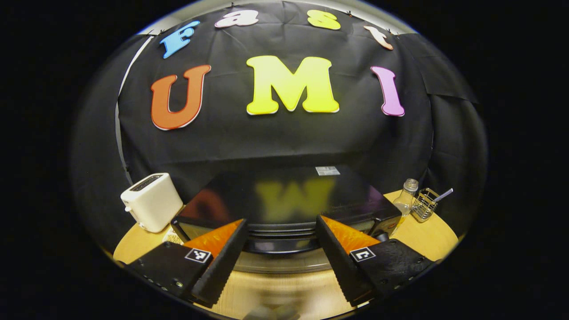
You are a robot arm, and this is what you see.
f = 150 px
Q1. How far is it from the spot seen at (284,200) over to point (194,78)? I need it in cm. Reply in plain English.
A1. From the spot seen at (284,200) to point (194,78) it is 55.8cm.

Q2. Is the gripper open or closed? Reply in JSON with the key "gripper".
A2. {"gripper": "open"}

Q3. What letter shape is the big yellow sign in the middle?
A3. A capital M

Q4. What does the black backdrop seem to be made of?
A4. It seems to be made of fabric.

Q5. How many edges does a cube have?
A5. Twelve edges

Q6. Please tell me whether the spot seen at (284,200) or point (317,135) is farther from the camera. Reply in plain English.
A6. Of the pair the spot seen at (284,200) and point (317,135), the one farther out is point (317,135).

